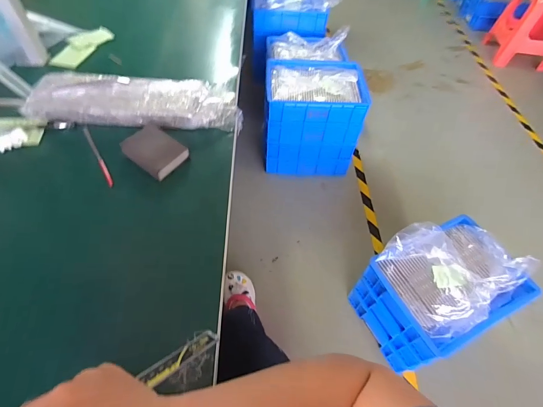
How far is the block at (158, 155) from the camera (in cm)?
56.5
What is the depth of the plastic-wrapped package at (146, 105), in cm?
63.1
